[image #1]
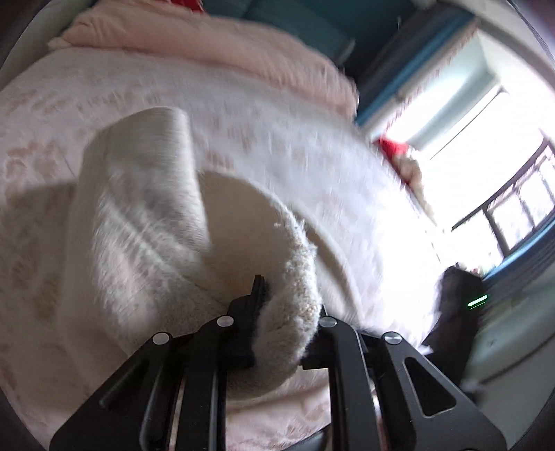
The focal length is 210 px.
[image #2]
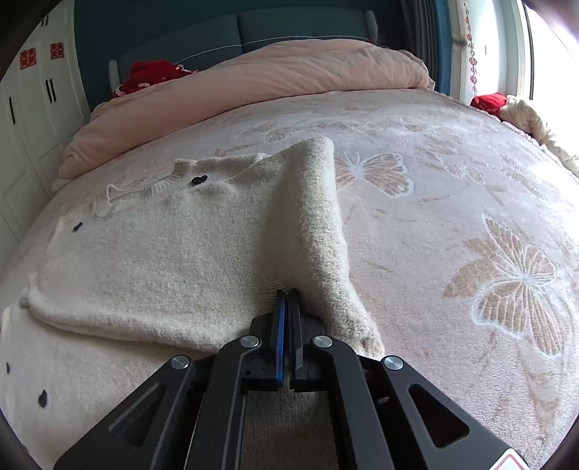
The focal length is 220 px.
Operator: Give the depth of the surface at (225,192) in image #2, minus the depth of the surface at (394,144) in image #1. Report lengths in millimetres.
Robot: -1583 millimetres.
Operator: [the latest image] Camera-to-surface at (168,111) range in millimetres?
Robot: 519 millimetres.
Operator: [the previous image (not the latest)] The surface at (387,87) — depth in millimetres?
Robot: 1460 millimetres.
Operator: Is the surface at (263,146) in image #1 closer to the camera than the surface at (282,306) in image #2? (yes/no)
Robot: No.
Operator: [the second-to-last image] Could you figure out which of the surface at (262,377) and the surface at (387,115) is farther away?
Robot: The surface at (387,115).
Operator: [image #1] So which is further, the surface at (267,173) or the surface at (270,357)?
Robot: The surface at (267,173).
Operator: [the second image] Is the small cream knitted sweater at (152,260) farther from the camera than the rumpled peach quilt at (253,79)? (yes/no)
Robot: No.
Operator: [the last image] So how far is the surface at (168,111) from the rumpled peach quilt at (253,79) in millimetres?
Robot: 280 millimetres.
